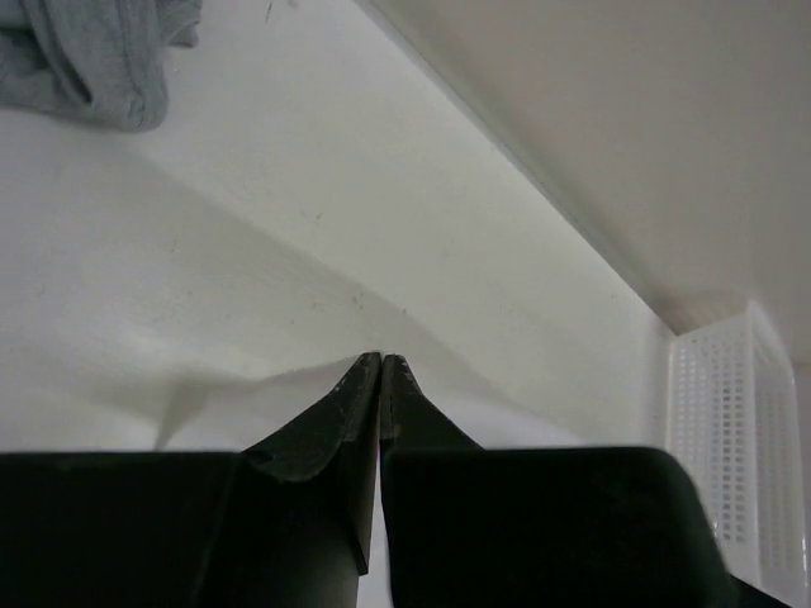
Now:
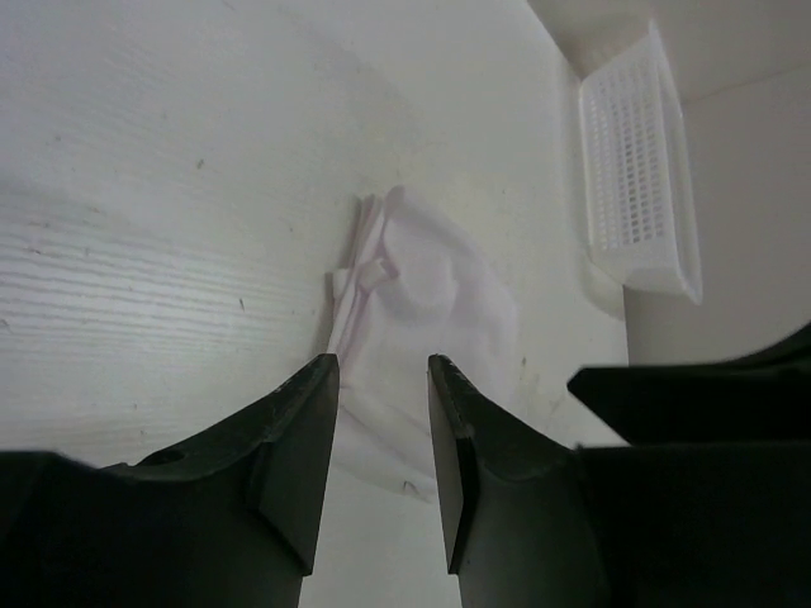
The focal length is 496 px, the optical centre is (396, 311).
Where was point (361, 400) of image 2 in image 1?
out of view
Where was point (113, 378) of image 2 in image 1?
out of view
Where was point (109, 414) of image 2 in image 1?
out of view
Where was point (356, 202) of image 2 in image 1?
hidden
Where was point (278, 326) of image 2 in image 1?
out of view
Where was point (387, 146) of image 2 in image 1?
hidden
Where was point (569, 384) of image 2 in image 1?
out of view
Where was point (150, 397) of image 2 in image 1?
out of view
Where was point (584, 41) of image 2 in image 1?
[681, 301]
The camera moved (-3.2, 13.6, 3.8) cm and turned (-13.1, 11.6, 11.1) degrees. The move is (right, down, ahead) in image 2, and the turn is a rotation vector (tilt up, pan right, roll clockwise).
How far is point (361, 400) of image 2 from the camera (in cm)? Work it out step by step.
Same point in image 1: out of view, so can't triangulate
Depth ≈ 26.6 cm
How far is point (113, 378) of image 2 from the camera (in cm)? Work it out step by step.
Same point in image 1: out of view, so can't triangulate
Depth ≈ 18.2 cm
